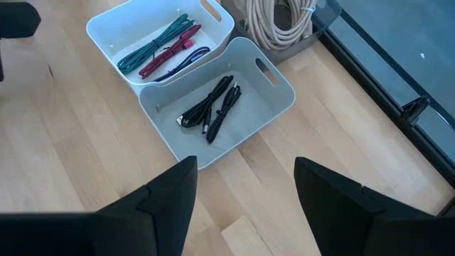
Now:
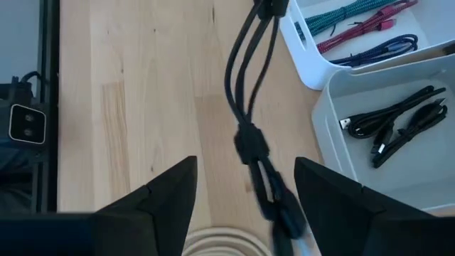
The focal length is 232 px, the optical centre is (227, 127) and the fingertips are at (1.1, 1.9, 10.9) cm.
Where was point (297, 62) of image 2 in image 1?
[130, 88]
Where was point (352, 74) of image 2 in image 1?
[161, 85]
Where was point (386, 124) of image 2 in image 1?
[205, 110]
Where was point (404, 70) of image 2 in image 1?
[204, 70]
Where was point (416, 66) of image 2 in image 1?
[212, 64]
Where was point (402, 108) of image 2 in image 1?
[212, 96]
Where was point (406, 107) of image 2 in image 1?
[214, 94]
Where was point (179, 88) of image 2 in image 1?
[36, 141]
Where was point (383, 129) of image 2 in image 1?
[204, 114]
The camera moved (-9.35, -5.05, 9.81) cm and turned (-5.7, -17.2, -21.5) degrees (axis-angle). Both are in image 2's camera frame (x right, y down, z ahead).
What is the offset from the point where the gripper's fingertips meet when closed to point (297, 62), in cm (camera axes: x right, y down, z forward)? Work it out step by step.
In image 1: (130, 88)
Lens distortion: small
With the camera's turn undone = (130, 88) rotated by (5.7, 17.2, 21.5) degrees = (226, 48)
Parallax in x = 226 - 297 = -71 px
Pixels from centre = 226 - 227 = -1 px
Depth = (focal length * move right - pixels from centre * move ahead) / parallax = (232 * (-9.35) - (-1) * 9.81) / (-71) = (-2169.2 - (-9.81)) / (-71) = -2159.39 / (-71) = 30.4 cm
Right of the camera ≈ 9.3 cm
Down from the camera ≈ -8.6 cm
Offset = (right, down, depth) - fingertips = (9.3, -8.6, 30.4) - (1.1, 1.9, 10.9) = (8.2, -10.5, 19.5) cm
Would closing now pinch that exact spot? no
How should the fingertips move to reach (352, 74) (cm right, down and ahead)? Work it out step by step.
In image 1: (161, 85)
Lens distortion: small
With the camera's turn undone = (161, 85) rotated by (5.7, 17.2, 21.5) degrees = (254, 54)
Parallax in x = 254 - 352 = -98 px
Pixels from centre = 254 - 227 = 27 px
Depth = (focal length * move right - pixels from centre * move ahead) / parallax = (232 * (-9.35) - 27 * 9.81) / (-98) = (-2169.2 - 264.87) / (-98) = -2434.07 / (-98) = 24.8 cm
Right of the camera ≈ 13.5 cm
Down from the camera ≈ -5.8 cm
Offset = (right, down, depth) - fingertips = (13.5, -5.8, 24.8) - (1.1, 1.9, 10.9) = (12.4, -7.7, 13.9) cm
Would closing now pinch that exact spot? no
